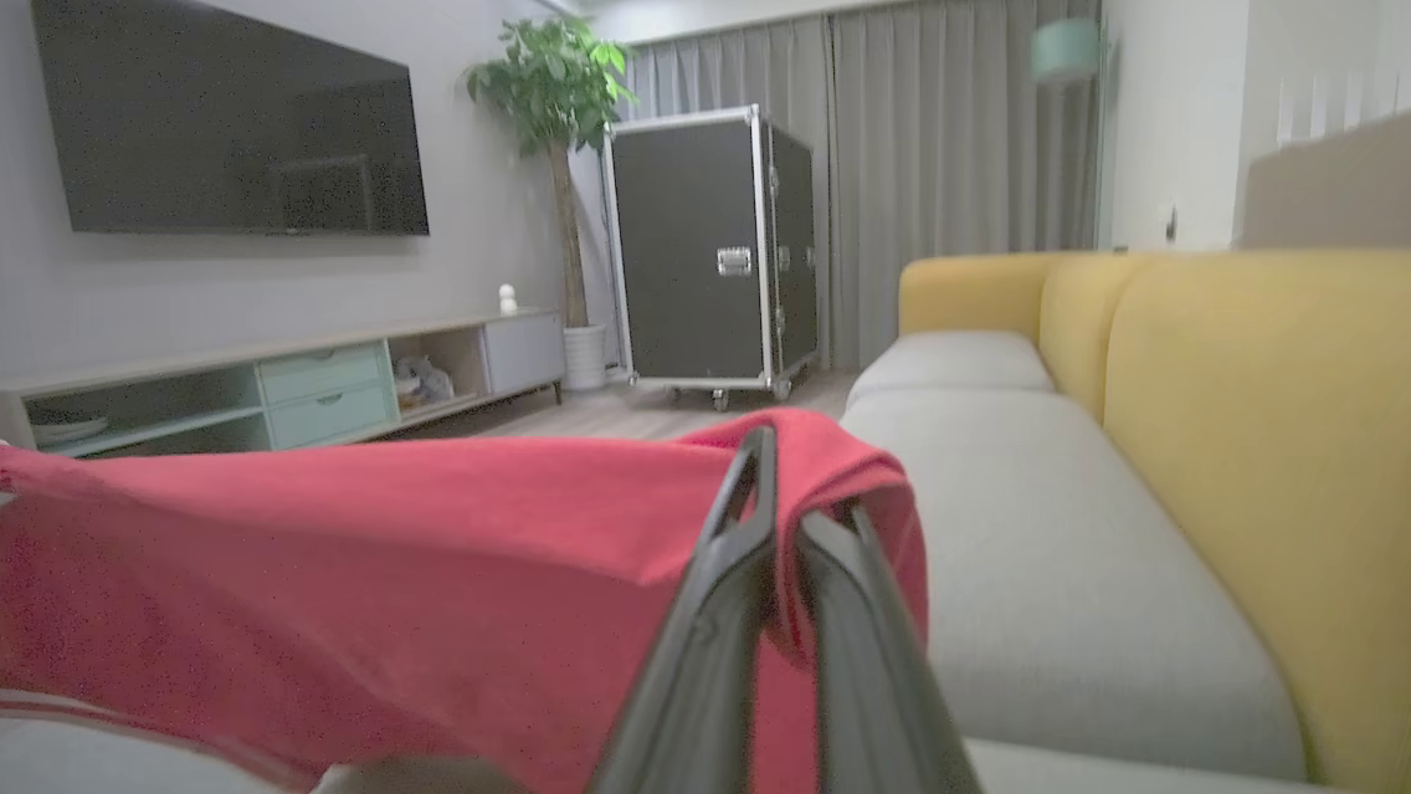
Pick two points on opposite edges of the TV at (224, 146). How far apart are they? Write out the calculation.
Real size ≈ 71.7 cm
Edge pixels: (223, 234), (227, 10)
Size in the image = √((227 - 223)² + (234 - 10)²) = 224 px
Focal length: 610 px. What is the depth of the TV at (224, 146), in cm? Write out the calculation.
Depth = focal length · real size / size in the image = 610 · 71.7 / 224 = 195.3 cm
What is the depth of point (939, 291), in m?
2.685
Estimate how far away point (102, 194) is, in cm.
157.4
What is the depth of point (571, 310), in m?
3.410
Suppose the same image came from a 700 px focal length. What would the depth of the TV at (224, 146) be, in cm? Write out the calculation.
Depth = focal length · real size / size in the image = 700 · 71.7 / 224 = 224.1 cm
